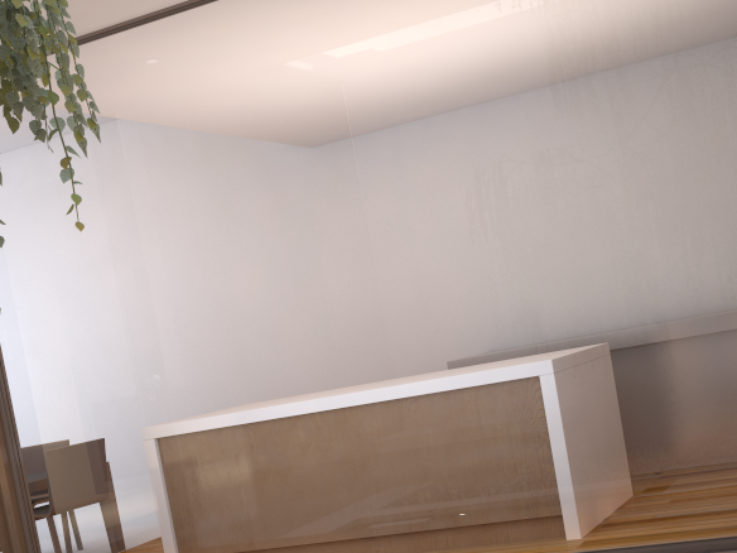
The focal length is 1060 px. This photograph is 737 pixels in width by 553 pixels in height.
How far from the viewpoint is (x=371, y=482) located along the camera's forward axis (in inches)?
170

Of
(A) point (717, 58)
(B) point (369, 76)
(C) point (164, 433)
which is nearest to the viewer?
(A) point (717, 58)

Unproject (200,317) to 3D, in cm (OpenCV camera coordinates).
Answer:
(-69, 18, 469)

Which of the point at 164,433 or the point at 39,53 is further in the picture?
the point at 164,433

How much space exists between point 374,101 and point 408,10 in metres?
0.36

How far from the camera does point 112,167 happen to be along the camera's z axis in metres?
4.88

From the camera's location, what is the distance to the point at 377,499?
4.29 meters

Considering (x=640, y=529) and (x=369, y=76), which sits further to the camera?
(x=369, y=76)

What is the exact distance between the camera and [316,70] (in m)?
4.38

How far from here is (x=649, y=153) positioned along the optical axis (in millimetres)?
3714

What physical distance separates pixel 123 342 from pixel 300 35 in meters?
1.53

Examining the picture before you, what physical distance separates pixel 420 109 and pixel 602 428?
4.62ft

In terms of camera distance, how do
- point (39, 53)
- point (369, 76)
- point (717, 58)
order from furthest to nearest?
point (369, 76) > point (717, 58) > point (39, 53)

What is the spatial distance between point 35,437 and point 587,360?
105 inches

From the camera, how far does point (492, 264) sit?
4024 mm

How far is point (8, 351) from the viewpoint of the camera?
17.1ft

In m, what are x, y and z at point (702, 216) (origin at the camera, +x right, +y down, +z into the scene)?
(1.16, -0.22, 3.62)

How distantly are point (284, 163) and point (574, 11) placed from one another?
1.32m

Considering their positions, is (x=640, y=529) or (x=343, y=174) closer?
(x=640, y=529)

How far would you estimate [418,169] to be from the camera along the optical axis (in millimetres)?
4167

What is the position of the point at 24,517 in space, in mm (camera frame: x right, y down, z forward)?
(-1536, 1118, 5194)

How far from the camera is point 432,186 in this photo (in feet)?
13.6

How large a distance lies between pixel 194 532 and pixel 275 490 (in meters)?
0.46
